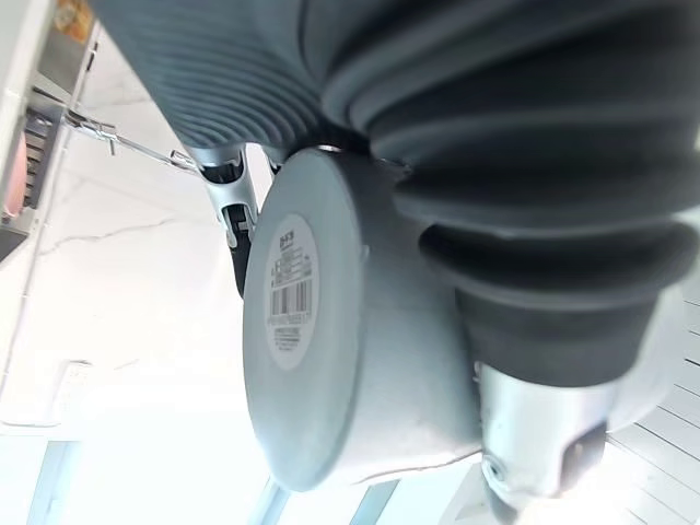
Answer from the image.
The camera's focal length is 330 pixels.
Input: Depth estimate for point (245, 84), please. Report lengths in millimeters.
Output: 76 mm
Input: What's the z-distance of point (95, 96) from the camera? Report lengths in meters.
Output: 0.790 m
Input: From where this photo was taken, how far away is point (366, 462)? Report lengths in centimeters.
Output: 6.8 cm
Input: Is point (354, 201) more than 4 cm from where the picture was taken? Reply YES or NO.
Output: YES
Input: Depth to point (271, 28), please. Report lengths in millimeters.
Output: 61 mm
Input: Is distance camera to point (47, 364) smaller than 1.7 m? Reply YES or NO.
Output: YES
